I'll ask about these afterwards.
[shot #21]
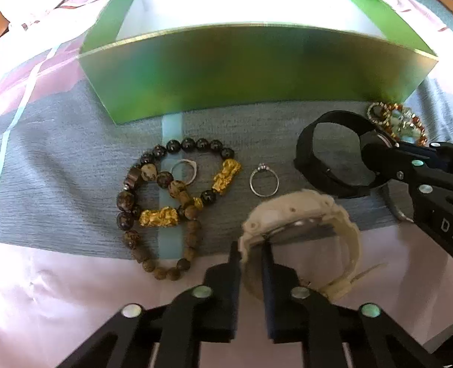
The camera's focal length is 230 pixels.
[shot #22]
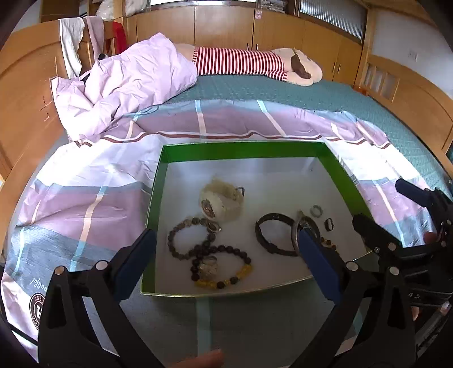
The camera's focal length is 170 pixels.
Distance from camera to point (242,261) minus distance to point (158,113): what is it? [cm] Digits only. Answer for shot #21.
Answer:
-5.6
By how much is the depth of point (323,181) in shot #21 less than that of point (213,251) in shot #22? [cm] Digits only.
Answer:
8.7
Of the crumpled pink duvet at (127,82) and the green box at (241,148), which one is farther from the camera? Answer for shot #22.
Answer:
crumpled pink duvet
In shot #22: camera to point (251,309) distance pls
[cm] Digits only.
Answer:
16.3
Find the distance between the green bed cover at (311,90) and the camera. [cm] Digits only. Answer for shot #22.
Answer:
75.8
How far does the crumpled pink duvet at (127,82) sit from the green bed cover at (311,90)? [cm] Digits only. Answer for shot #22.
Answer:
85.5
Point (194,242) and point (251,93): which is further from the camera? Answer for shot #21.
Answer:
point (251,93)
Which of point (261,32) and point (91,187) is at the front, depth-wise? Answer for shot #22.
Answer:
point (91,187)
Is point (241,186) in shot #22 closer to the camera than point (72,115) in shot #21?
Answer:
no
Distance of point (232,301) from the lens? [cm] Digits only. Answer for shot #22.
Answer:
17.0
